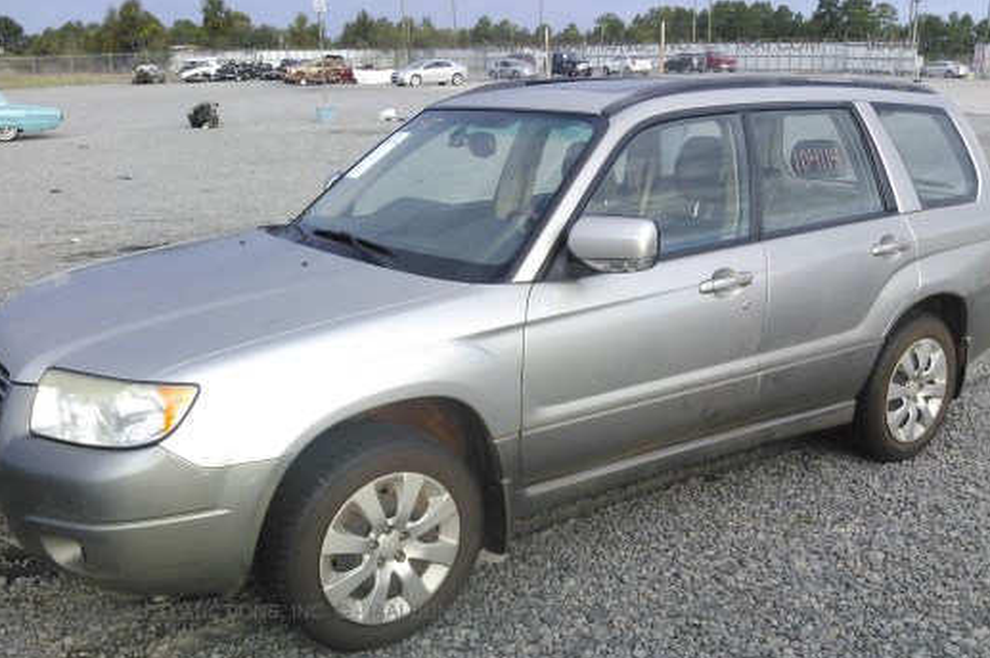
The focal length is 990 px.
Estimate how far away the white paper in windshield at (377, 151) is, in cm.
460.2
